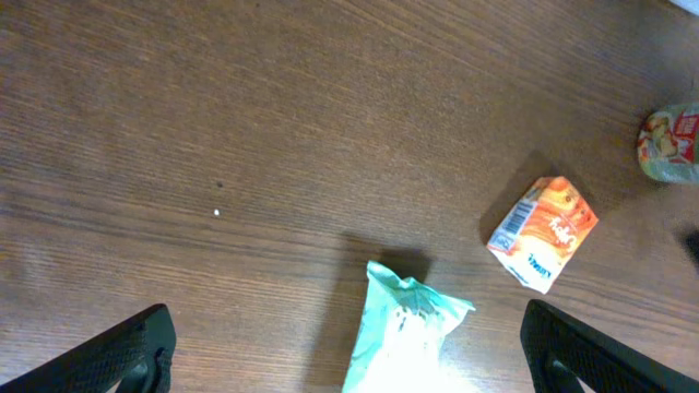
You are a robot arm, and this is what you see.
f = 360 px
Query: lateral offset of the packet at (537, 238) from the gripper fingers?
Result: Right: 5.4 in.
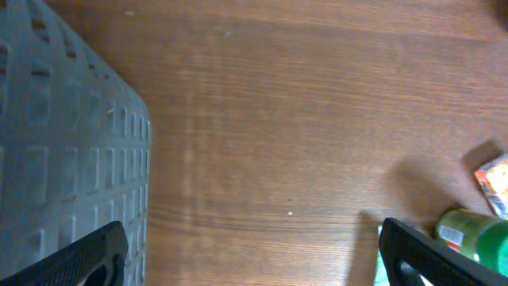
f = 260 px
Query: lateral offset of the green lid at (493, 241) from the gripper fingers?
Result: Right: 9.3 in.
